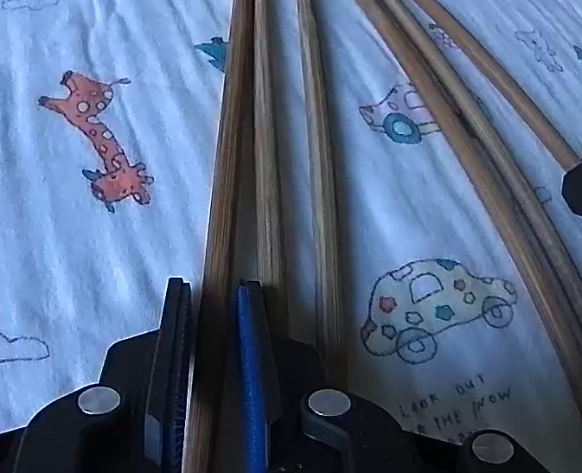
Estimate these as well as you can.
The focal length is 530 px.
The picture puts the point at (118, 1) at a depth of 0.174 m.
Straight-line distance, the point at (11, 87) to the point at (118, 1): 0.055 m.
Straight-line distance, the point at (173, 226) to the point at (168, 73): 0.056 m.
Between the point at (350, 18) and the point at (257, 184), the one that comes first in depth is the point at (257, 184).
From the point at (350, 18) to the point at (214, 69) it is 0.064 m.
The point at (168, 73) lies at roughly 0.162 m from the camera.
